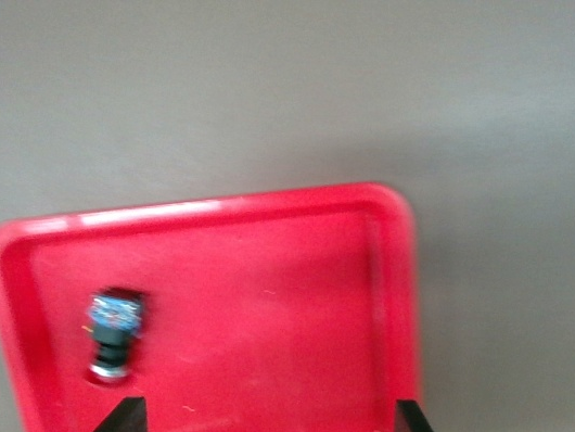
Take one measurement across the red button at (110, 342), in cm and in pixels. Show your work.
Physical size ≈ 7.0 cm
Edges: (103, 379), (120, 296)
Size in the image = √((120 − 103)² + (379 − 296)²) = 85 px
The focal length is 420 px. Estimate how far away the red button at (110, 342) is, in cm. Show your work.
Distance from the camera = focal length × physical size ÷ size in the image = 420 × 7.0 ÷ 85 = 34.6 cm
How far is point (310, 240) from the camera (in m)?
0.357
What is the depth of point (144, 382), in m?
0.375
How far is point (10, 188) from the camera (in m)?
0.334
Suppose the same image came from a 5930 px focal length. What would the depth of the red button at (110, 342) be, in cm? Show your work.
Distance from the camera = focal length × physical size ÷ size in the image = 5930 × 7.0 ÷ 85 = 488.4 cm
